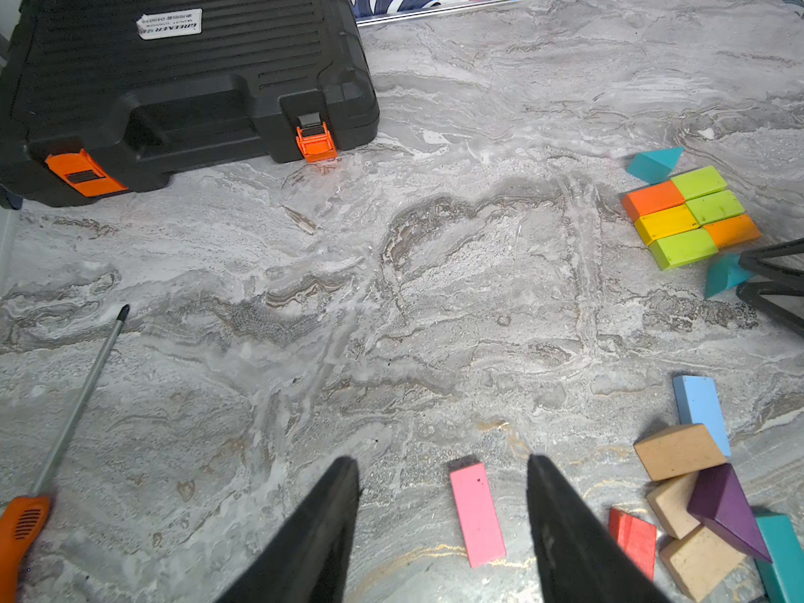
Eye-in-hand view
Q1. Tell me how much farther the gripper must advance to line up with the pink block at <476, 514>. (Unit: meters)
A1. 0.096

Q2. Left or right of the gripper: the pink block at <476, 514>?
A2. right

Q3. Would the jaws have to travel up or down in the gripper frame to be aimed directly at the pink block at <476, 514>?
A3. down

